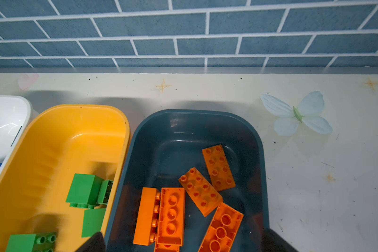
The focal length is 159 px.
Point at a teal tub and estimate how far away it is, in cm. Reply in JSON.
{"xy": [196, 112], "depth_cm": 21.5}
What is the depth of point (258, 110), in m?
0.284
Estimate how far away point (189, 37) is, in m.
0.308
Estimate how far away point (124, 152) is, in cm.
20.4
